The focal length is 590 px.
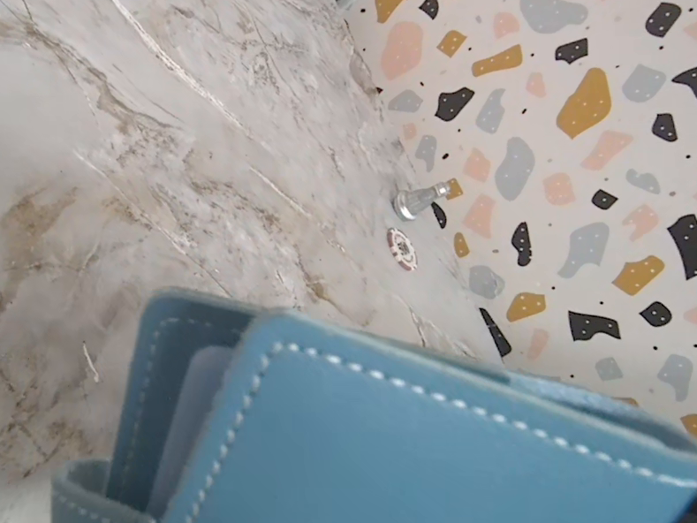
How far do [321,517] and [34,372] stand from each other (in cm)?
19.4

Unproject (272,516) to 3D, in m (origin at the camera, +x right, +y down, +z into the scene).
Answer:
(-0.011, 0.035, 0.088)

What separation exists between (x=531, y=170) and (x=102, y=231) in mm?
525

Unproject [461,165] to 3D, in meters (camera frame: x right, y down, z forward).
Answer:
(0.114, -0.100, 0.752)

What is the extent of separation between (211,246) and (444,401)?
0.30 meters

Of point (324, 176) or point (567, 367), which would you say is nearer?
point (324, 176)

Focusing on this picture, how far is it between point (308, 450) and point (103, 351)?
21.4cm

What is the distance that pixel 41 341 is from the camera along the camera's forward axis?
0.24m

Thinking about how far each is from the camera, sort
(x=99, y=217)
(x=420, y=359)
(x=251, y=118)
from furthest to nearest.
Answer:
(x=251, y=118)
(x=99, y=217)
(x=420, y=359)

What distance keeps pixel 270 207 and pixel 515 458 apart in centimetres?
36.6

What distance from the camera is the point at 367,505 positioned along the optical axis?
0.09 metres

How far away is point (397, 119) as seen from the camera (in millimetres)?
784

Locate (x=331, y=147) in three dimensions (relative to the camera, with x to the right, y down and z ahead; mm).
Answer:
(-20, -95, 565)

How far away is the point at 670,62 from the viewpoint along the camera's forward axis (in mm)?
668

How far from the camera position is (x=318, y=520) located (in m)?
0.09

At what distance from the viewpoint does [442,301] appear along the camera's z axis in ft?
2.02

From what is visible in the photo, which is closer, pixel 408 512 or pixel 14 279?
pixel 408 512

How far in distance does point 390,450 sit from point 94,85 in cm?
32.1

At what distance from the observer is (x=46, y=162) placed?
0.28 metres

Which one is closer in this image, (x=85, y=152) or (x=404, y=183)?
(x=85, y=152)

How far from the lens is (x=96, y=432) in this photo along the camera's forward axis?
0.25m

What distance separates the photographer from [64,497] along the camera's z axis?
0.10 m

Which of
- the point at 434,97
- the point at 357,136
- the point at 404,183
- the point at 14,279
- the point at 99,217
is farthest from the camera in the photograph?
the point at 434,97
